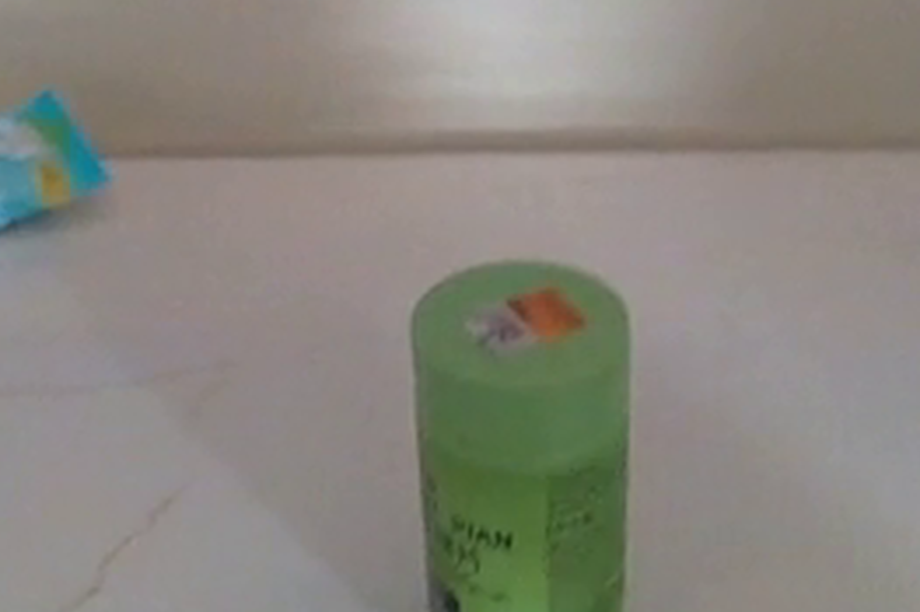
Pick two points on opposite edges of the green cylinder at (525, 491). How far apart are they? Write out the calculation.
Physical size ≈ 4.6 cm
Opposite edges: (421, 491), (624, 491)
Size in pixels = 624 − 421 = 203 px
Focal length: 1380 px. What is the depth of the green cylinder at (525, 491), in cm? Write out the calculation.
Distance = focal length × physical size / size in pixels = 1380 × 4.6 / 203 = 31.3 cm
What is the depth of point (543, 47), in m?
0.616
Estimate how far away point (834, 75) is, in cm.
60.3
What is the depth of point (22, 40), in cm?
65.1
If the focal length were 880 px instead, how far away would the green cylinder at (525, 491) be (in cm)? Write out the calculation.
Distance = focal length × physical size / size in pixels = 880 × 4.6 / 203 = 19.9 cm
